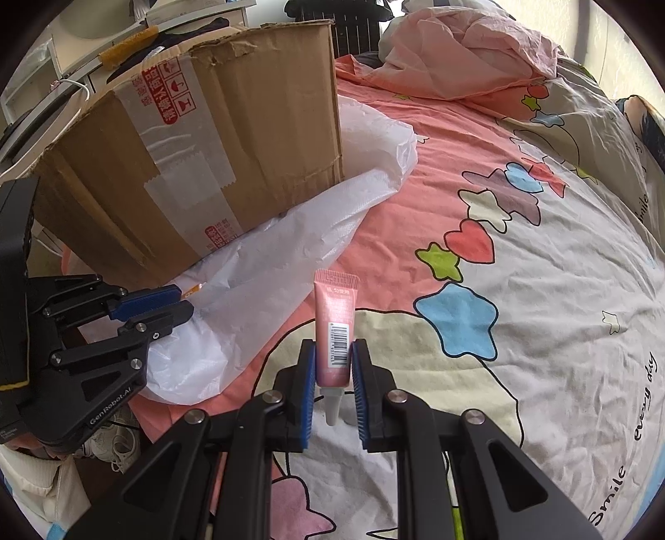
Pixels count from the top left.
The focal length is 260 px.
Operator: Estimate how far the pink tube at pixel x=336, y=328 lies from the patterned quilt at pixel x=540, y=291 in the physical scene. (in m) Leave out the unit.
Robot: 0.178
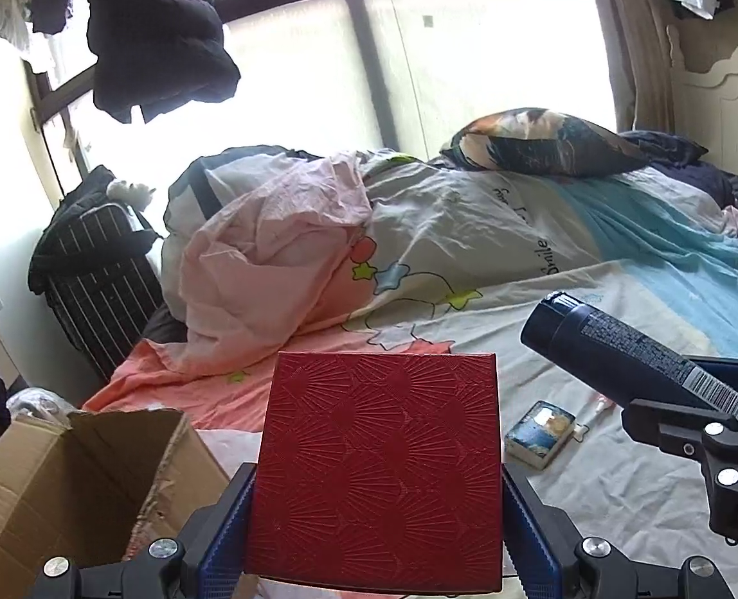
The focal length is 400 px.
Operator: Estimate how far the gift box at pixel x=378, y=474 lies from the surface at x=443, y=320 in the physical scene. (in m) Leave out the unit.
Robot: 0.484
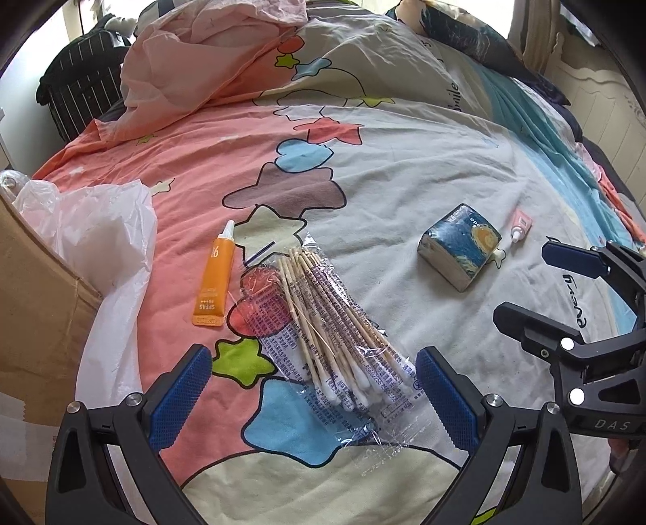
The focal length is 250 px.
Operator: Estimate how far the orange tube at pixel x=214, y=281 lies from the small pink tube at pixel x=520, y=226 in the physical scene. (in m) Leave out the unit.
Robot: 0.266
